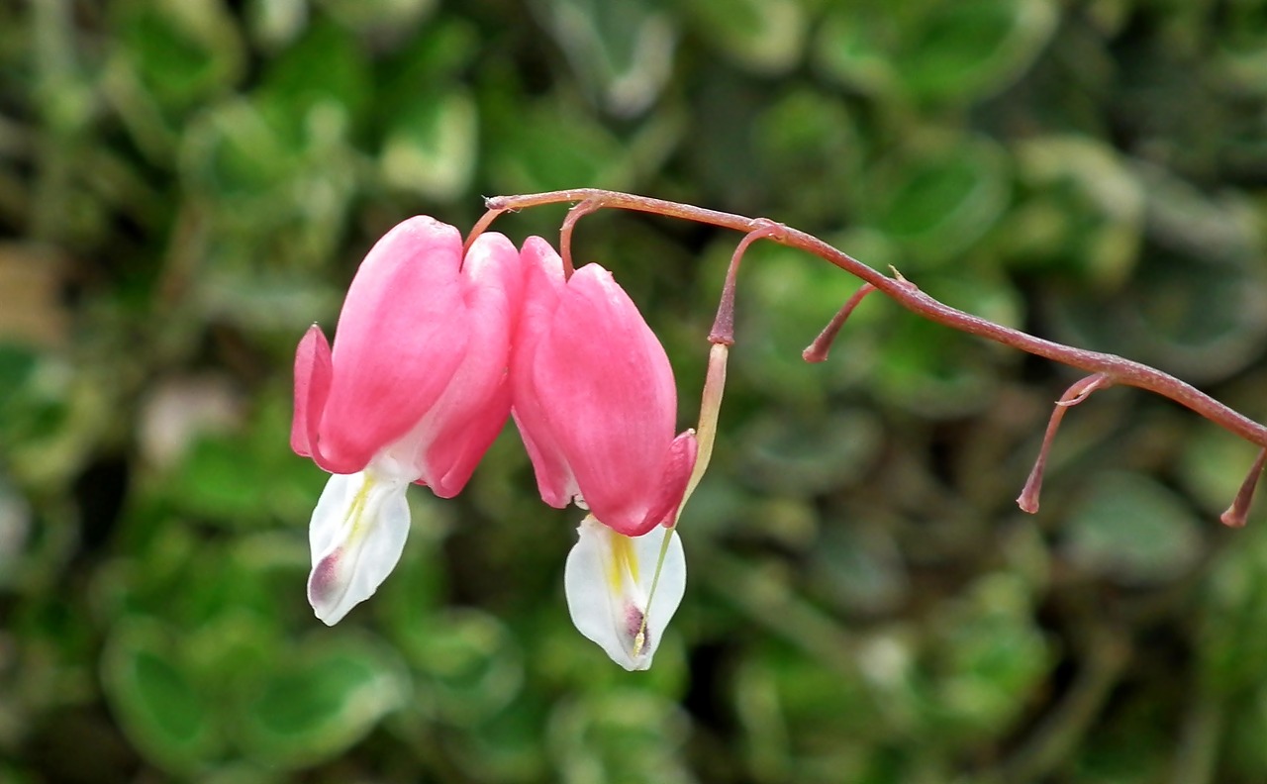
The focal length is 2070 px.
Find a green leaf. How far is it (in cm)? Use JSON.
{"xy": [321, 701], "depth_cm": 24.5}
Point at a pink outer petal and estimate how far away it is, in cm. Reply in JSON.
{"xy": [524, 363], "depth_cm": 14.8}
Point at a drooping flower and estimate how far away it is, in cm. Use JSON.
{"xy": [602, 447], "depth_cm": 14.5}
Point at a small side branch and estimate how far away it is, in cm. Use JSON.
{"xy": [1049, 436], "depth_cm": 15.8}
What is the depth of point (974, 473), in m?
0.28
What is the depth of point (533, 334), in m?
0.15
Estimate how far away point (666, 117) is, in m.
0.27
